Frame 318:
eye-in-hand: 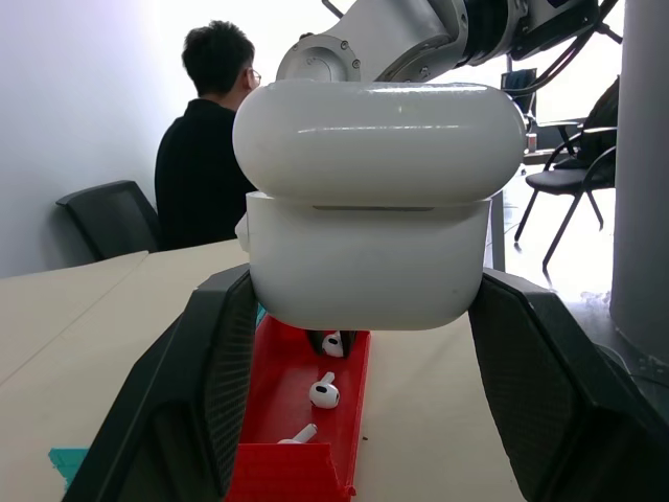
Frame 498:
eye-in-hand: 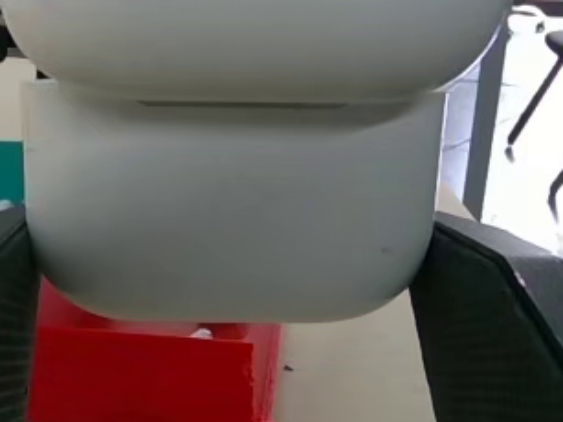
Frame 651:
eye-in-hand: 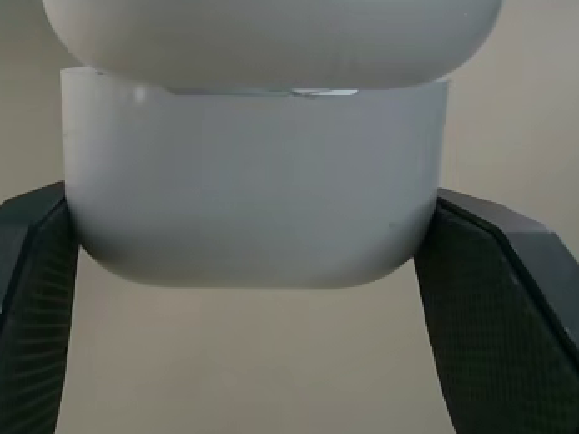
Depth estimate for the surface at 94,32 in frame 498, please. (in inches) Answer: ~2.8 in.
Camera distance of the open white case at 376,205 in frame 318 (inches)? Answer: ~3.1 in.
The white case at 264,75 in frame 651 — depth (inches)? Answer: ~2.9 in.
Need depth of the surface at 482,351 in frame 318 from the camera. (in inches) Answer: ~3.6 in.
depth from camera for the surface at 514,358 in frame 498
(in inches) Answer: ~2.9 in.
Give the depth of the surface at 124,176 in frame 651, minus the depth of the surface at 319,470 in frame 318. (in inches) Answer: -3.8 in.
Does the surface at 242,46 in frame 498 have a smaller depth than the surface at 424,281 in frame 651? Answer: Yes.
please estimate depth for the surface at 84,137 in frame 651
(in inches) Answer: ~3.2 in.
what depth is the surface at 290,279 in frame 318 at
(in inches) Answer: ~3.4 in.
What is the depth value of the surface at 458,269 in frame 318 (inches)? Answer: ~3.3 in.
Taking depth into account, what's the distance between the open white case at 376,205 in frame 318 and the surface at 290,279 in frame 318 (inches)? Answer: ~0.9 in.
